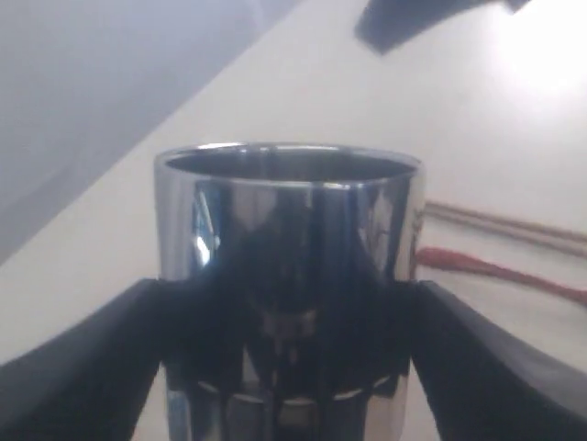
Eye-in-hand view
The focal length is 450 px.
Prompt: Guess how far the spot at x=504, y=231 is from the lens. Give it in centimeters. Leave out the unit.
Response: 35.8

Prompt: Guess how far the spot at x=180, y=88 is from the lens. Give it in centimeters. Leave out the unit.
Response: 93.0

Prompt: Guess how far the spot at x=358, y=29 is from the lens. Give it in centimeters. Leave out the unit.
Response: 68.1

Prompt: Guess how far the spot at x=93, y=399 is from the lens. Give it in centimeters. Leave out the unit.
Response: 7.9

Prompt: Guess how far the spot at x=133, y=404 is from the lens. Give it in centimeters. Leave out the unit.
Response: 9.9

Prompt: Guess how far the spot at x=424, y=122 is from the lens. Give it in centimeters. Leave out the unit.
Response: 48.3

